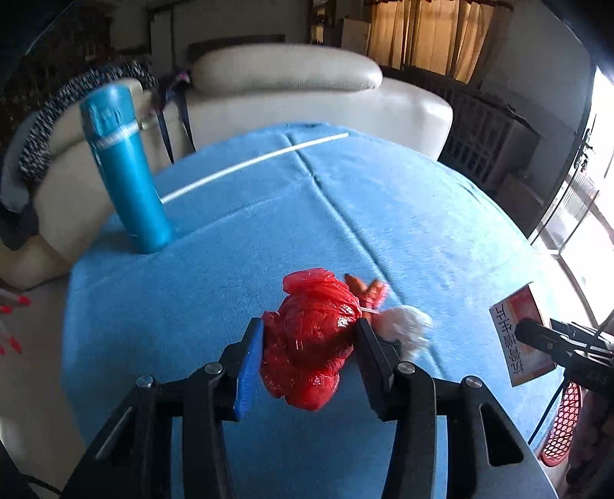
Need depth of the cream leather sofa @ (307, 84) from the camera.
Approx. 48.2 cm
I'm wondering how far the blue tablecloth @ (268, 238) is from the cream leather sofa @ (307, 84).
Approx. 46.9 cm
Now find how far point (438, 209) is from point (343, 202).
Approx. 19.0 cm
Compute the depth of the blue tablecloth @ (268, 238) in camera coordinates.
Approx. 30.4 cm
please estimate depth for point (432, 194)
Approx. 41.8 cm
